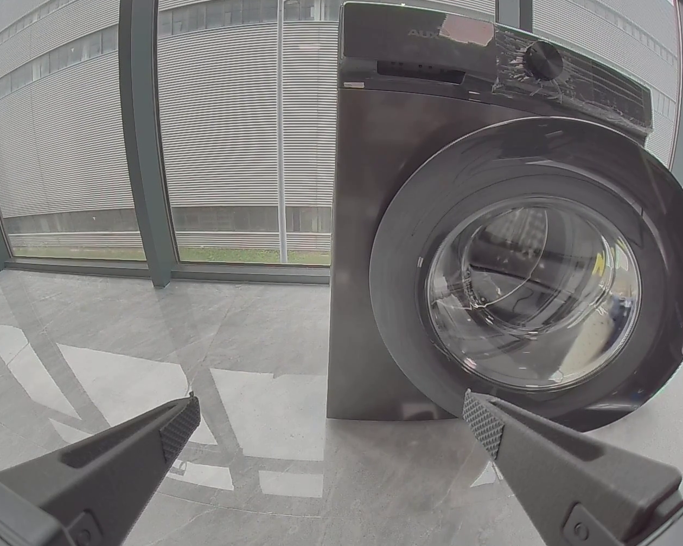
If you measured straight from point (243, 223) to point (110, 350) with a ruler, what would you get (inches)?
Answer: ~29.4 in
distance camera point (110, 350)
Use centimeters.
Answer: About 78.8 cm.
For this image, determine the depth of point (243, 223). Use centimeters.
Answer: It's 120.6 cm away.
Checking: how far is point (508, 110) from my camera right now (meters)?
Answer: 0.334 m from the camera.
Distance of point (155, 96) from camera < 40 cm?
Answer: no
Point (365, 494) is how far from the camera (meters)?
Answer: I'd estimate 0.513 m.
